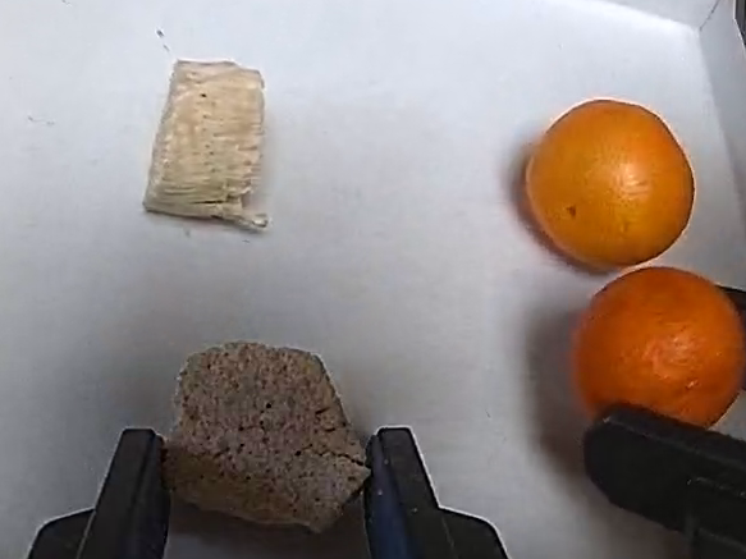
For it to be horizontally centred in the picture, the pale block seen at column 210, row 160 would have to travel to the right.
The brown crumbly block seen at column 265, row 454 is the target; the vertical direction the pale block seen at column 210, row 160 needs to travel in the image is down.
